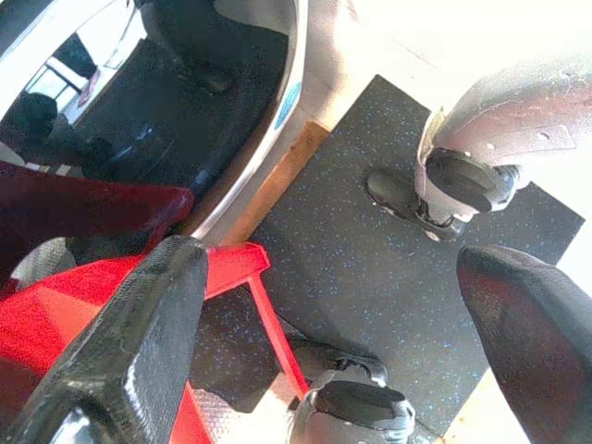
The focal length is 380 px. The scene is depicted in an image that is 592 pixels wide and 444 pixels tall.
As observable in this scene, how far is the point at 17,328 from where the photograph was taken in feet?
0.764

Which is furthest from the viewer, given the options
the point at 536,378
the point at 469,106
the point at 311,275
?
the point at 311,275

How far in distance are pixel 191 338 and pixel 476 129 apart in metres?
0.273

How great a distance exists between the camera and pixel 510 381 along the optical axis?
80 mm

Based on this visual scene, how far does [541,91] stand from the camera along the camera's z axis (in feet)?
0.713

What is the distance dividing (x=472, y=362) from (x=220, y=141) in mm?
570

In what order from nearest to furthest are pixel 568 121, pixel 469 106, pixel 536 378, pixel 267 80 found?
pixel 536 378 < pixel 568 121 < pixel 469 106 < pixel 267 80

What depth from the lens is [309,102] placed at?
2.934ft

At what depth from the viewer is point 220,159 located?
619 millimetres

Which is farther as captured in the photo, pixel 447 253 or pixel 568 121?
pixel 447 253

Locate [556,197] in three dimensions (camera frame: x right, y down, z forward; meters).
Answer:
(0.482, -0.040, 0.691)

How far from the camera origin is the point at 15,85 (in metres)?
0.202

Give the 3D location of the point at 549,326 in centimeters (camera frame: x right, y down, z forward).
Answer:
(4.6, 1.9, 6.7)

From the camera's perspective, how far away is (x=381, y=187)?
670 millimetres

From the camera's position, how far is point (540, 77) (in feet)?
0.717

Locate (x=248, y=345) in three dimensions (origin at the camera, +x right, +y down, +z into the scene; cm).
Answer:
(-8.5, 22.2, 66.2)

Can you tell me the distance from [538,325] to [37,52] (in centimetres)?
25.2

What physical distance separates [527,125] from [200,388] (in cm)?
63.1

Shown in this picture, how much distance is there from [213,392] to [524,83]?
640 millimetres

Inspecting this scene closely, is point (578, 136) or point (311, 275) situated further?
point (311, 275)

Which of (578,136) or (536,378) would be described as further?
(578,136)

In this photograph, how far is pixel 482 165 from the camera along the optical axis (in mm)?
311
